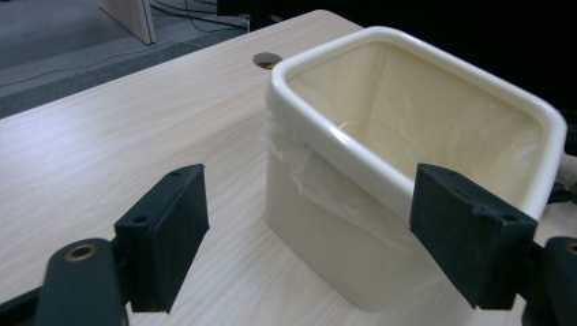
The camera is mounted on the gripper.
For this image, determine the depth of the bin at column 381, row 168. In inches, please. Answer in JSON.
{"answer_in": 5.5}
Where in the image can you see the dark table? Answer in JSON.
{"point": null}
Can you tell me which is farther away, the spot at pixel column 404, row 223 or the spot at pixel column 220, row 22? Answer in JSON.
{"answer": "spot at pixel column 220, row 22"}
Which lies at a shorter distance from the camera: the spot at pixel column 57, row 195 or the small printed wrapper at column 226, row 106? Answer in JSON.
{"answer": null}
